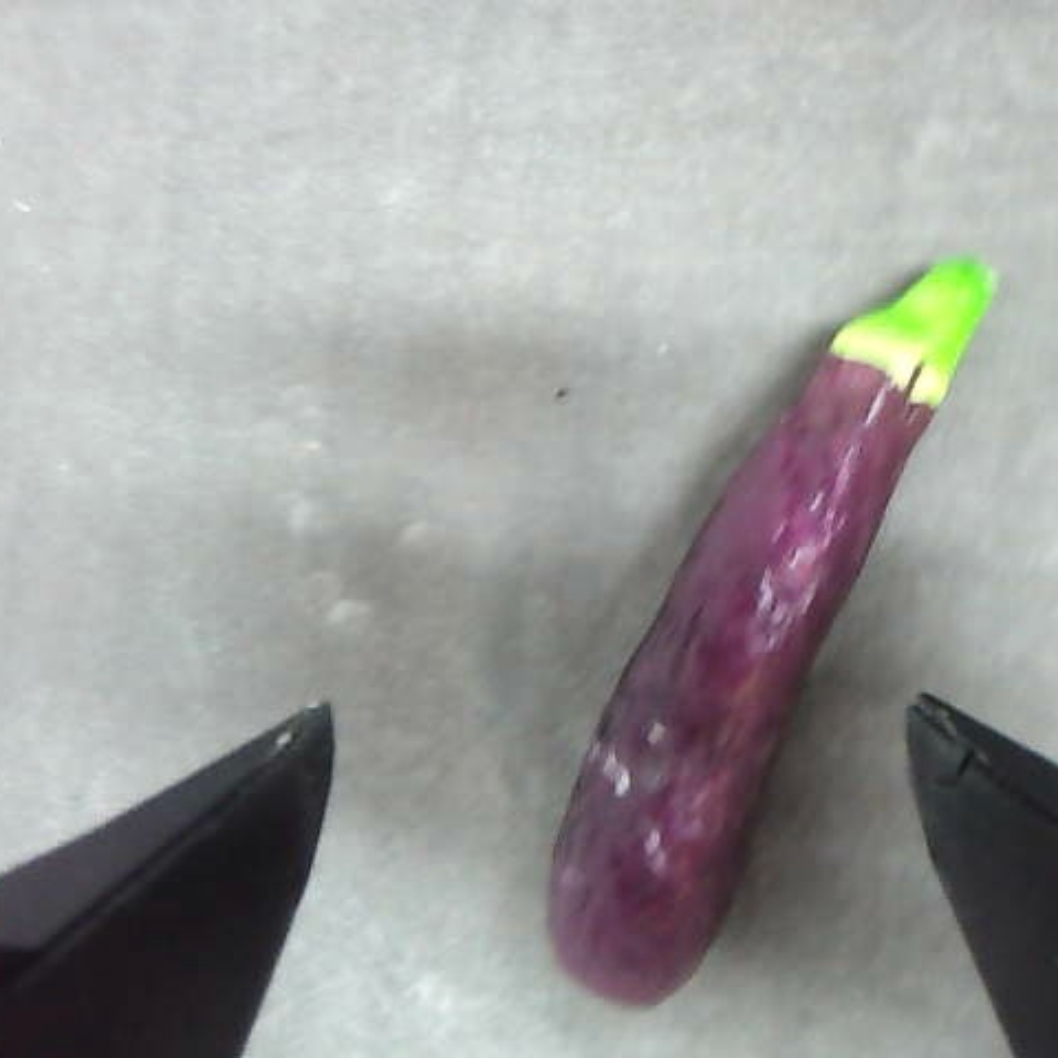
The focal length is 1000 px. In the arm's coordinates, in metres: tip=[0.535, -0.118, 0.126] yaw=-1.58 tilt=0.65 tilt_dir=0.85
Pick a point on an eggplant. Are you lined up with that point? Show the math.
Eggplant: at (644, 871)
Going straight down, the gripper lands at: (857, 669)
Error right in the picture: about -0.034 m
Error up in the picture: about -0.039 m
Picture right, in the arm's axes = (cos(yaw), sin(yaw)) = (cos(-1.58), sin(-1.58)) = (-0.009, -1.000)
Picture up, in the arm's axes = (-sin(yaw), cos(yaw)) = (1.000, -0.009)
Move = error right * picture right + error up * picture up = -0.034 * (-0.009, -1.000) + (-0.039) * (1.000, -0.009) = (-0.039, 0.034) m
New position = tip + move = (0.535, -0.118) + (-0.039, 0.034) = (0.496, -0.084) m
Distance to move = sqrt((-0.039)^2 + 0.034^2) = 0.052 m
Lined up (within 0.02 m)? 0.052 >= 0.02, so no
